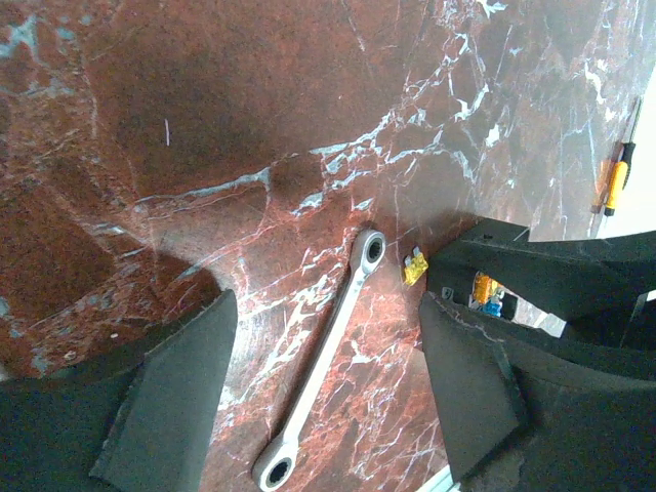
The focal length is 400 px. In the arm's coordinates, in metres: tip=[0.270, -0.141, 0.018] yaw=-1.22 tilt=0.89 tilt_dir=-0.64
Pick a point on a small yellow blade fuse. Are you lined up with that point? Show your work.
Small yellow blade fuse: pixel (415, 263)
Where the gripper would land if lowered straight down: (271, 273)
Offset right in the image ~ 0.106 m
Offset up in the image ~ -0.034 m (as if seen from straight overhead; perspective puts the point's pixel above the landing spot)
Image right, in the arm's axes = (cos(yaw), sin(yaw)) = (cos(-1.22), sin(-1.22)) = (0.344, -0.939)
Image up, in the arm's axes = (-sin(yaw), cos(yaw)) = (0.939, 0.344)
Move = offset right * image right + offset up * image up = 0.106 * (0.344, -0.939) + (-0.034) * (0.939, 0.344) = (0.005, -0.111) m
Target = tip + move = (0.270, -0.141) + (0.005, -0.111) = (0.275, -0.252) m
Distance to move = sqrt(0.005**2 + (-0.111)**2) = 0.111 m
Lined up (within 0.02 m)? 0.111 >= 0.02, so no
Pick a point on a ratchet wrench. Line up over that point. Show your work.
Ratchet wrench: pixel (274, 465)
Where the gripper would land if lowered straight down: (271, 273)
Offset right in the image ~ -0.014 m
Offset up in the image ~ -0.098 m
Image right, in the arm's axes = (cos(yaw), sin(yaw)) = (cos(-1.22), sin(-1.22)) = (0.344, -0.939)
Image up, in the arm's axes = (-sin(yaw), cos(yaw)) = (0.939, 0.344)
Move = offset right * image right + offset up * image up = -0.014 * (0.344, -0.939) + (-0.098) * (0.939, 0.344) = (-0.097, -0.021) m
Target = tip + move = (0.270, -0.141) + (-0.097, -0.021) = (0.173, -0.162) m
Distance to move = sqrt((-0.097)**2 + (-0.021)**2) = 0.099 m
Already lined up (within 0.02 m)? 0.099 >= 0.02, so no
